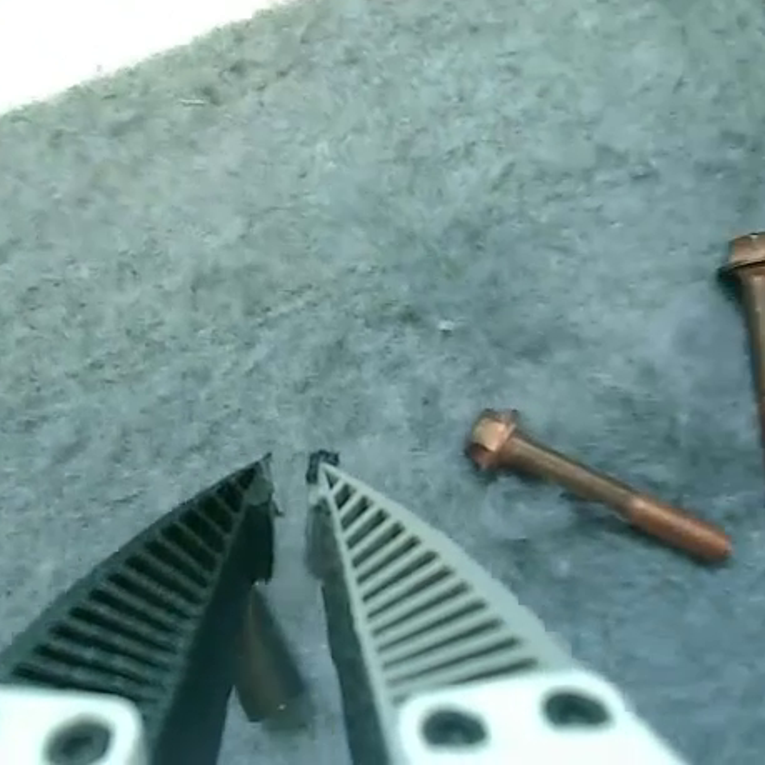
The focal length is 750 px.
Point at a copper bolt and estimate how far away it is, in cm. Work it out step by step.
Pixel: (499, 444)
Edge pixels: (473, 428), (723, 533)
Span in pixels = √((723 - 473)² + (533 - 428)²) = 271 px
Real span ≈ 7.2 cm
Depth = focal length × real span / span in pixels = 750 × 7.2 / 271 = 19.9 cm
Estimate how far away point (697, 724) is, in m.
0.200
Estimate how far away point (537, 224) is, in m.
0.233
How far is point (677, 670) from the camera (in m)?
0.203
